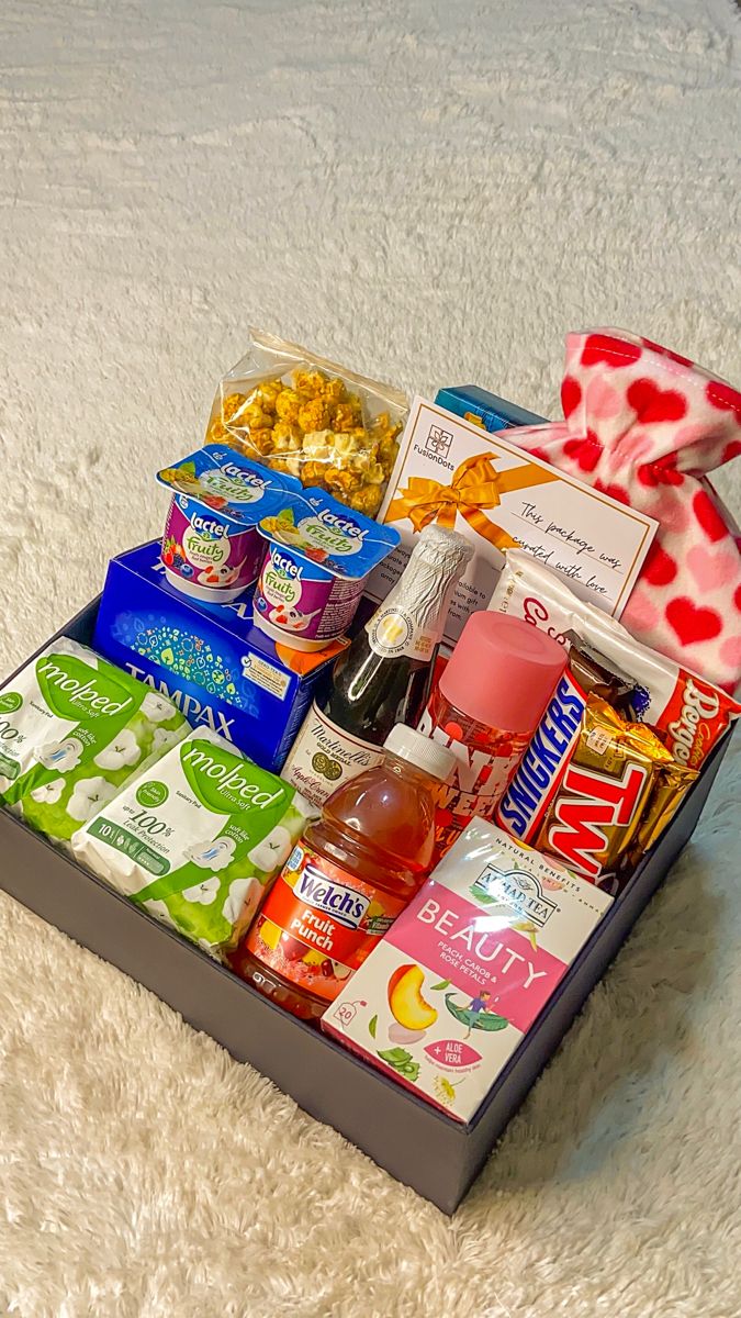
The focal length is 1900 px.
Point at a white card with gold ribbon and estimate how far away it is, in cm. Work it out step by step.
Location: (506, 514)
Opposite edges: (393, 472), (641, 565)
Span in pixels = sqrt((641 - 393)^2 + (565 - 472)^2) = 265 px
Real span ≈ 14.8 cm
Distance from the camera = focal length * real span / span in pixels = 1900 * 14.8 / 265 = 106.1 cm
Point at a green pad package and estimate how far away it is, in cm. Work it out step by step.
Location: (197, 839)
Opposite edges: (102, 877), (302, 797)
Span in pixels = sqrt((302 - 102)^2 + (877 - 797)^2) = 215 px
Real span ≈ 11.3 cm
Distance from the camera = focal length * real span / span in pixels = 1900 * 11.3 / 215 = 99.9 cm
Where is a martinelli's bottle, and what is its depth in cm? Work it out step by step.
Location: (380, 671)
Opposite edges: (309, 797), (459, 536)
Span in pixels = sqrt((459 - 309)^2 + (797 - 536)^2) = 301 px
Real span ≈ 16.3 cm
Distance from the camera = focal length * real span / span in pixels = 1900 * 16.3 / 301 = 102.9 cm
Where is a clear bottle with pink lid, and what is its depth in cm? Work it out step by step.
Location: (487, 711)
Opposite edges: (444, 852), (517, 618)
Span in pixels = sqrt((517 - 444)^2 + (852 - 618)^2) = 245 px
Real span ≈ 13.0 cm
Distance from the camera = focal length * real span / span in pixels = 1900 * 13.0 / 245 = 100.8 cm
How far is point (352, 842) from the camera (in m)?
0.986
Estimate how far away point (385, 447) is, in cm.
111.0
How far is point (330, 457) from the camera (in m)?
1.101
